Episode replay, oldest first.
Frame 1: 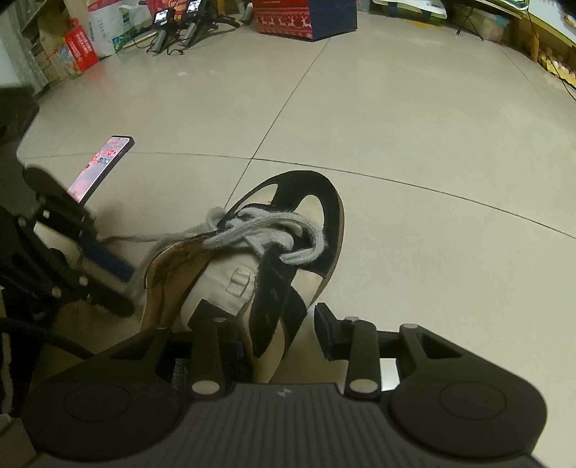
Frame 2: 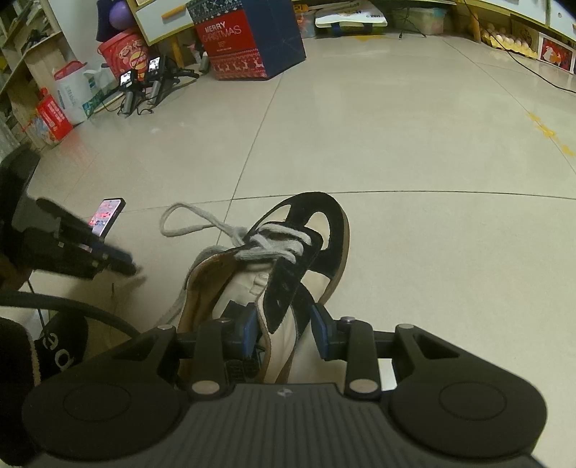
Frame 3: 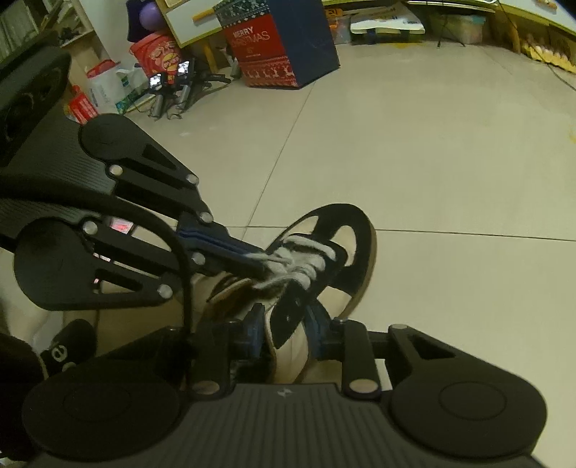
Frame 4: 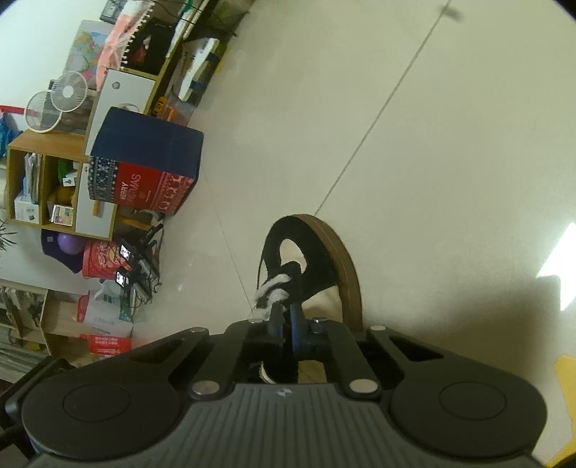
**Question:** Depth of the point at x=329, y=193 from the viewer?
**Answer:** Relative to the camera, the point at x=329, y=193 sits at a depth of 27.0 cm.

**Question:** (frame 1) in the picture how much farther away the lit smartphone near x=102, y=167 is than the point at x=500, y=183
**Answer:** The distance from the camera to the lit smartphone near x=102, y=167 minus the distance to the point at x=500, y=183 comes out to 10.1 cm.

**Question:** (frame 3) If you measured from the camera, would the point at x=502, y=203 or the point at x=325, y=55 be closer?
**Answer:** The point at x=502, y=203 and the point at x=325, y=55 differ in depth, and the closer of them is the point at x=502, y=203.

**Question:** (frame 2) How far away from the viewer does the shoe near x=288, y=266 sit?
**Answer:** The depth of the shoe near x=288, y=266 is 17.8 cm.

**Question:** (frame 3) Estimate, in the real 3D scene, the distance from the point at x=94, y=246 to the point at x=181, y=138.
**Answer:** From the point at x=94, y=246 to the point at x=181, y=138 it is 62.0 cm.

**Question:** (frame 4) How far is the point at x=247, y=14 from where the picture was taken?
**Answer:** Seen from the camera, the point at x=247, y=14 lies at a depth of 73.4 cm.

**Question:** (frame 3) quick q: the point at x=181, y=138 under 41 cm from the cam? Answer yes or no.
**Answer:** no

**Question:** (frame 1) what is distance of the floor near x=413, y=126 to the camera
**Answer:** The floor near x=413, y=126 appears at a camera distance of 31.0 cm.

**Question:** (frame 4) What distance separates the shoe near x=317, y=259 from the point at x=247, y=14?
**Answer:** The actual distance between the shoe near x=317, y=259 and the point at x=247, y=14 is close to 103.9 cm.

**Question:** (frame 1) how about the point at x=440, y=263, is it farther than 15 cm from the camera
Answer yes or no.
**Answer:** yes

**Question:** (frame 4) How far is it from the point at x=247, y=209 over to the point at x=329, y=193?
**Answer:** The distance of the point at x=247, y=209 from the point at x=329, y=193 is about 17.4 cm.

